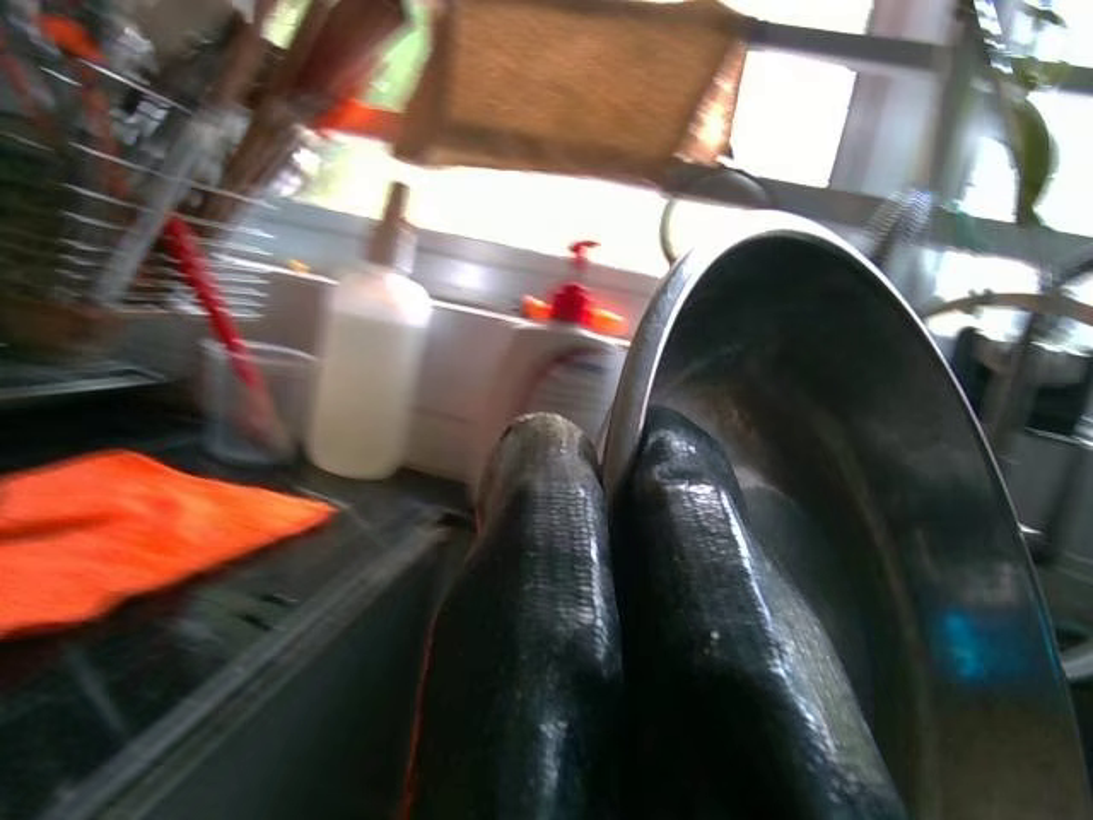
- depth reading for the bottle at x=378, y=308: 18.2 in.
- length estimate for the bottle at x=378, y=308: 8.1 in.
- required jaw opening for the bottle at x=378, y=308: 2.7 in.
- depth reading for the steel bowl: 7.0 in.
